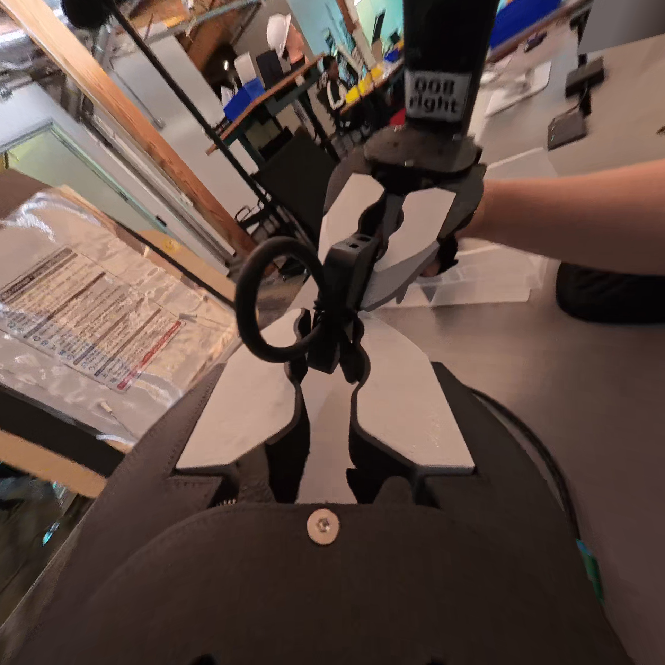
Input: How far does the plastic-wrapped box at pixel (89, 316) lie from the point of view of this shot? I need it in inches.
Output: ~14.6 in
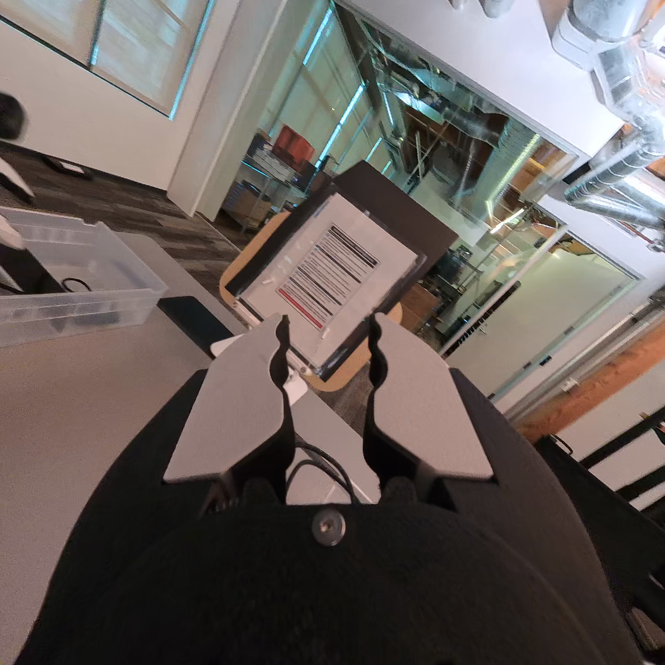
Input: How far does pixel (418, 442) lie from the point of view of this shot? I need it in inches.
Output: ~2.7 in
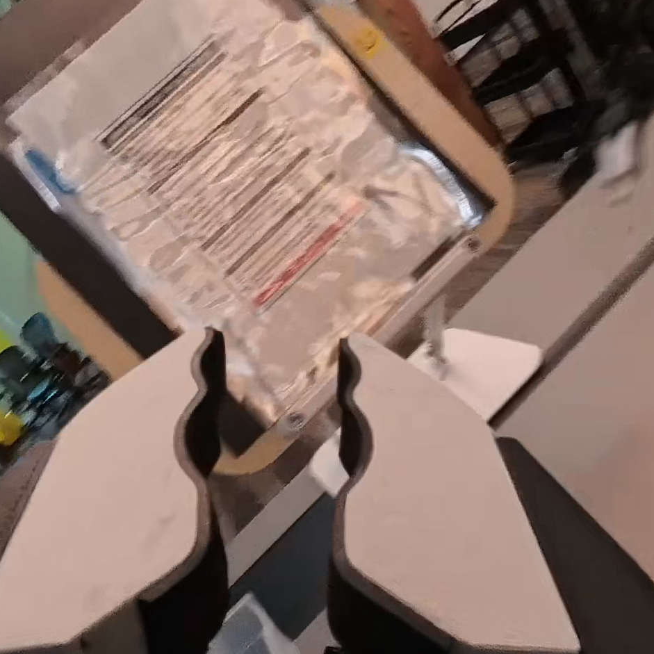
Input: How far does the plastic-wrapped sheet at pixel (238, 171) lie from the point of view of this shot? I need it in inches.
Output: ~17.2 in
